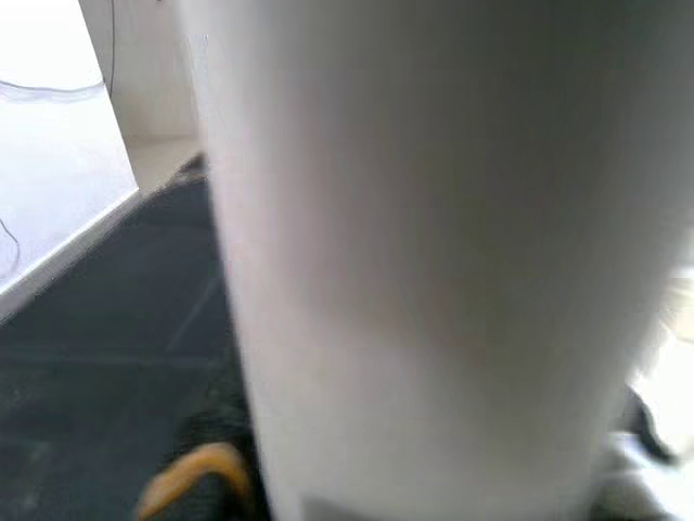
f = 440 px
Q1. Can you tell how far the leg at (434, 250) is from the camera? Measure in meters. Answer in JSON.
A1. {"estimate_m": 0.050}

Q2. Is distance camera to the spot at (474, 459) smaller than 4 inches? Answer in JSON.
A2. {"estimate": true}

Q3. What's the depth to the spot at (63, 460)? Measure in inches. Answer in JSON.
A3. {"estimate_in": 8.6}

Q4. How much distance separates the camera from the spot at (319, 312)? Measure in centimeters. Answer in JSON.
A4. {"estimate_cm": 5.6}

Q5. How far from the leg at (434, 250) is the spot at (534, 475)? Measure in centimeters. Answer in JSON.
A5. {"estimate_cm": 4.0}

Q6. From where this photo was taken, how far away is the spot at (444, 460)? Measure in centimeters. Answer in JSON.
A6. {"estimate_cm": 6.3}

